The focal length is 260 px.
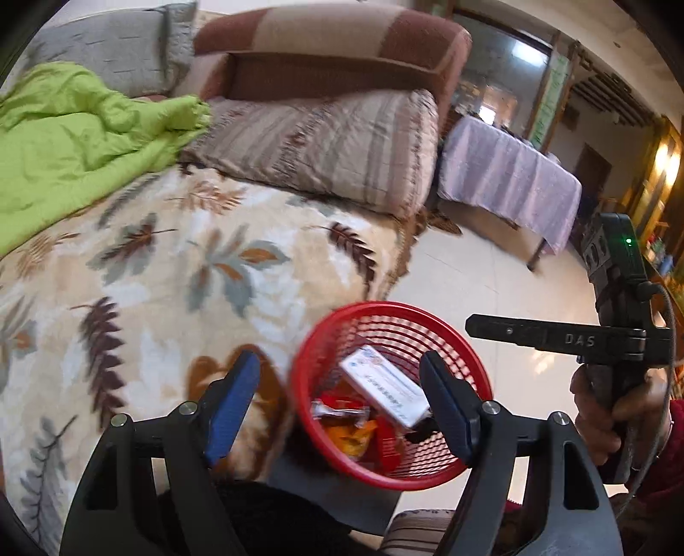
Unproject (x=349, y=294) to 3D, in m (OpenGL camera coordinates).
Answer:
(0.011, -0.013, -0.332)

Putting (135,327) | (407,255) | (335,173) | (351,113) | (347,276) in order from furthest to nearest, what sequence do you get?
(407,255) → (351,113) → (335,173) → (347,276) → (135,327)

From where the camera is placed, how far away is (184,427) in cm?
6.1

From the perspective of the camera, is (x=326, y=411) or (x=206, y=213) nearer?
(x=326, y=411)

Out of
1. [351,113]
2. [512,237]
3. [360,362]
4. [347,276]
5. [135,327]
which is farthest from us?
[512,237]

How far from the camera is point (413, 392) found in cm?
27.1

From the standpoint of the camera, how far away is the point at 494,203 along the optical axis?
146.2cm

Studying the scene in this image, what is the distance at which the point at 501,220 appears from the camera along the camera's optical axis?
2.08 meters

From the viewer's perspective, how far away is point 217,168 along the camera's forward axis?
49.9cm

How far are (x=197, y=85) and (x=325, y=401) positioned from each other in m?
0.97

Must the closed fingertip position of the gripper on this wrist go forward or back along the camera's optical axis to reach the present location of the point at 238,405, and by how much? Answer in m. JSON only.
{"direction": "back", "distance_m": 0.044}

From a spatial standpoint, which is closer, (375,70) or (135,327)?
(135,327)

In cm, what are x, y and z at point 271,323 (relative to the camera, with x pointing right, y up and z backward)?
(-7.0, -4.0, -25.9)

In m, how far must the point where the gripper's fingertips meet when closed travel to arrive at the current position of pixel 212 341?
0.15

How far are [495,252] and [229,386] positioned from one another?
6.068 ft

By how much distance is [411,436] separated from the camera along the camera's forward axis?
26.6 centimetres

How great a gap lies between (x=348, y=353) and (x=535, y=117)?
323.9cm

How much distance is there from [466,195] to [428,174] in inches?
52.03

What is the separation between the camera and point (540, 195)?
4.160 ft

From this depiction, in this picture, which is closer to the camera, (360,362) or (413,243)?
(360,362)

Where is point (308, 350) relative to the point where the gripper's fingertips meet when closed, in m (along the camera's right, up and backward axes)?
(-0.029, -0.025, -0.101)

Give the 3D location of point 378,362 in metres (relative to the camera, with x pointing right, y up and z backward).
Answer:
(0.046, -0.093, -0.302)

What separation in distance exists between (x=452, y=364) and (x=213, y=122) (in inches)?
29.51

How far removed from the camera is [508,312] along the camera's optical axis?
3.602ft

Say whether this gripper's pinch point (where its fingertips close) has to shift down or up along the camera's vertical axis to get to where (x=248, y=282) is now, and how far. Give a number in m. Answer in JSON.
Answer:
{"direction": "up", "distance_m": 0.038}

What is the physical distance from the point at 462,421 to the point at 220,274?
28.6 centimetres

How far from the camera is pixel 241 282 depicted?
28.4 centimetres
